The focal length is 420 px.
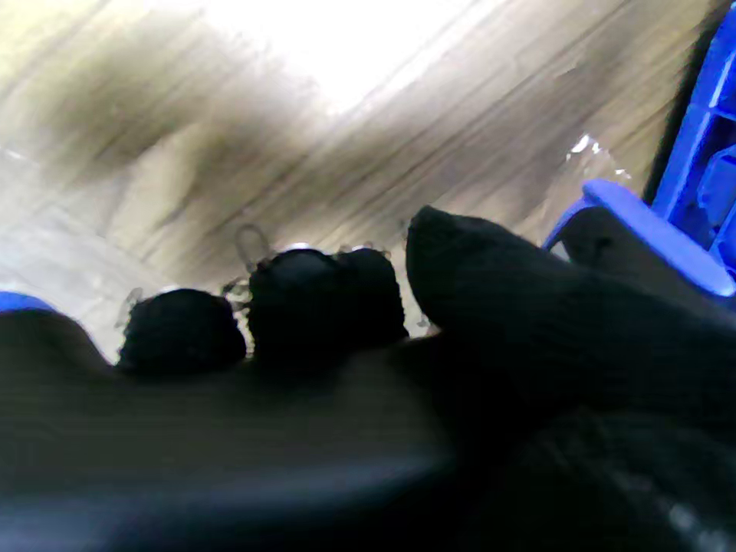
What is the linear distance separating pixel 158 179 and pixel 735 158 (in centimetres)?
20.9

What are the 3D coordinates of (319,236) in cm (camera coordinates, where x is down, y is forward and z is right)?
(-1.2, 12.8, -1.5)

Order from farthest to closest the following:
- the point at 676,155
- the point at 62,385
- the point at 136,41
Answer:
the point at 676,155, the point at 136,41, the point at 62,385

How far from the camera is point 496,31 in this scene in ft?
0.382

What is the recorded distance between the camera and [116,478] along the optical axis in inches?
1.74

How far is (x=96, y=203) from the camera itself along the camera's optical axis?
0.089 metres

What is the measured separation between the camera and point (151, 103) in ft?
0.274

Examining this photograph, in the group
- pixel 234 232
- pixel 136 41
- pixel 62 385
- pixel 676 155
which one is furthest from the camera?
pixel 676 155

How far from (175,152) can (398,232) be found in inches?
3.01

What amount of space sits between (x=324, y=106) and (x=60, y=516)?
9.3 centimetres

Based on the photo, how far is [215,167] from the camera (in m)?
0.098

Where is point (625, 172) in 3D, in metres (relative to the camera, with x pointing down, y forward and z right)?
(-0.051, 0.204, 0.126)

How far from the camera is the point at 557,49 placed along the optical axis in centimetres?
13.2

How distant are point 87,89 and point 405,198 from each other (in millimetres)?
89

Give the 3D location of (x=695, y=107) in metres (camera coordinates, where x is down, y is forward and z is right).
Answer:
(-0.071, 0.176, 0.139)

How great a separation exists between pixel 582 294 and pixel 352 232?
8.3 centimetres

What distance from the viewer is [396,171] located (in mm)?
128

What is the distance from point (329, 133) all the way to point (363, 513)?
0.089m

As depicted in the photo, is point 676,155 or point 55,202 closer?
point 55,202

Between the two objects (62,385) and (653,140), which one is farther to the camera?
(653,140)

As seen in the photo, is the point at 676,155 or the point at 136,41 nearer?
the point at 136,41

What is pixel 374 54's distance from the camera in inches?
4.01

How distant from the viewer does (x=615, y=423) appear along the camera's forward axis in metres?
0.052
